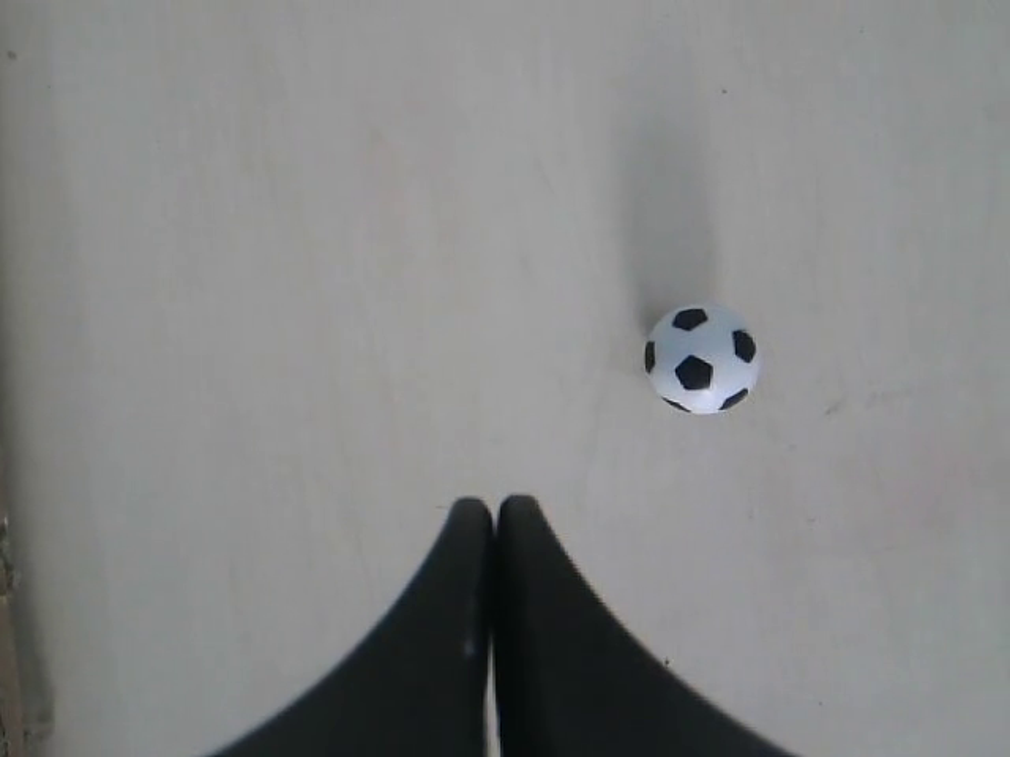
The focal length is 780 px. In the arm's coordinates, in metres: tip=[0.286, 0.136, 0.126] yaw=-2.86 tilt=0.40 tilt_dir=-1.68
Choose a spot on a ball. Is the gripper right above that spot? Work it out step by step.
Ball: at (703, 358)
Spot straight below the gripper: (427, 446)
Offset right in the image: about 0.080 m
Offset up in the image: about 0.031 m
Image right, in the arm's axes = (cos(yaw), sin(yaw)) = (cos(-2.86), sin(-2.86)) = (-0.961, -0.278)
Image up, in the arm's axes = (-sin(yaw), cos(yaw)) = (0.278, -0.961)
Move = offset right * image right + offset up * image up = 0.080 * (-0.961, -0.278) + 0.031 * (0.278, -0.961) = (-0.068, -0.052) m
Goal = tip + move = (0.286, 0.136) + (-0.068, -0.052) = (0.218, 0.084) m
Distance to move = sqrt((-0.068)^2 + (-0.052)^2) = 0.086 m
Lined up (within 0.02 m)? 0.086 >= 0.02, so no
